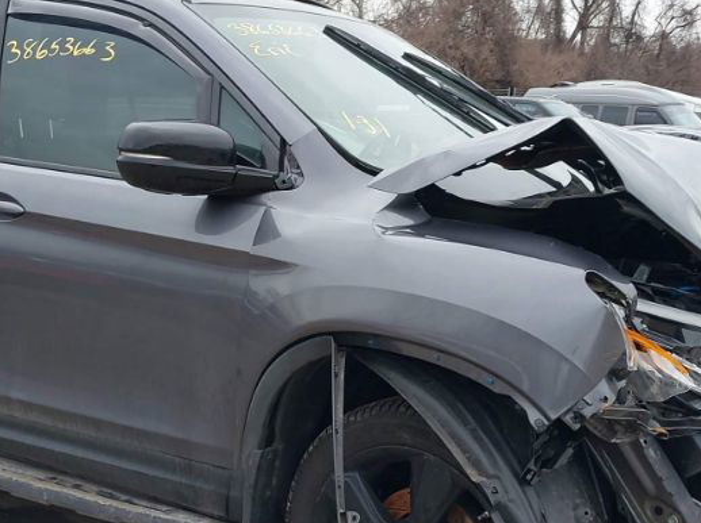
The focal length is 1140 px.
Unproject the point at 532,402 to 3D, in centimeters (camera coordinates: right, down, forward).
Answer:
(42, 33, 271)

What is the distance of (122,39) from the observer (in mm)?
3636

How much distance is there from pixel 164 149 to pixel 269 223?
1.19ft

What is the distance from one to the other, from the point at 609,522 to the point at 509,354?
23.3 inches

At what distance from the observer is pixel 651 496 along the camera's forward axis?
2.80 m

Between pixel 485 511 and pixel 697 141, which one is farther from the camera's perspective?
pixel 697 141

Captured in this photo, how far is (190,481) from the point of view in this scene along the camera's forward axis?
11.1 feet

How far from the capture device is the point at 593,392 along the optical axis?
268cm

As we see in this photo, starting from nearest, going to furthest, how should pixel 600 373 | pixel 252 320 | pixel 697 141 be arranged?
pixel 600 373
pixel 252 320
pixel 697 141

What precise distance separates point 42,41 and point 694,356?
7.46 ft

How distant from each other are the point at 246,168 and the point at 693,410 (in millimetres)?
1339

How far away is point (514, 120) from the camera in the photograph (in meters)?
4.45

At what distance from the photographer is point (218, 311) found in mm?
3246

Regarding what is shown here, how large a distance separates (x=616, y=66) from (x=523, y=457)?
41.4 meters

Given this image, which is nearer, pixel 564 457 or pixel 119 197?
pixel 564 457

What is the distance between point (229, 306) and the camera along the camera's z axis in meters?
3.23

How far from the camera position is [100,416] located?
3.50m

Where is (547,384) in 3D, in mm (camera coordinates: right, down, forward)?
(451, 286, 2689)

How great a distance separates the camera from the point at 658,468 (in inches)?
110

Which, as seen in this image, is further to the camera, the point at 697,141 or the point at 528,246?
the point at 697,141

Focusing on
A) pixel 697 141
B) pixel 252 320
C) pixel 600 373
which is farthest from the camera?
pixel 697 141

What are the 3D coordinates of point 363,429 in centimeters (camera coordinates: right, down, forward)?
(3, 46, 310)

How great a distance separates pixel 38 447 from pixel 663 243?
203 centimetres
